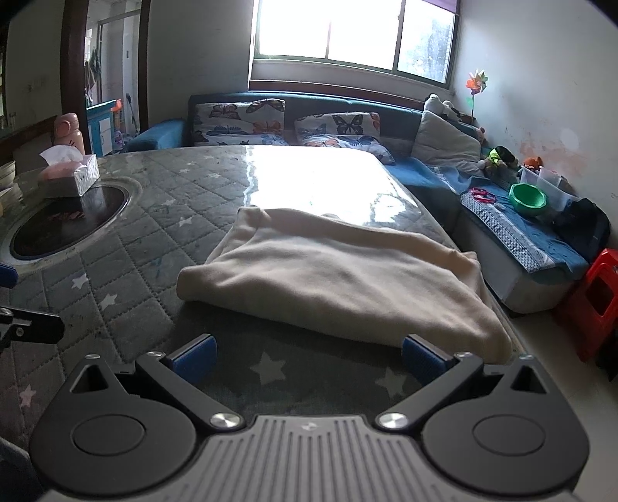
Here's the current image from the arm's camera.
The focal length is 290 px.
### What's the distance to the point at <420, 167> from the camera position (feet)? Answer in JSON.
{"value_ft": 5.5}

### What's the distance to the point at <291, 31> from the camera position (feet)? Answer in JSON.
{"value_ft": 6.6}

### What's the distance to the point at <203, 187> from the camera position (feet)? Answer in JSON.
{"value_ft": 1.4}

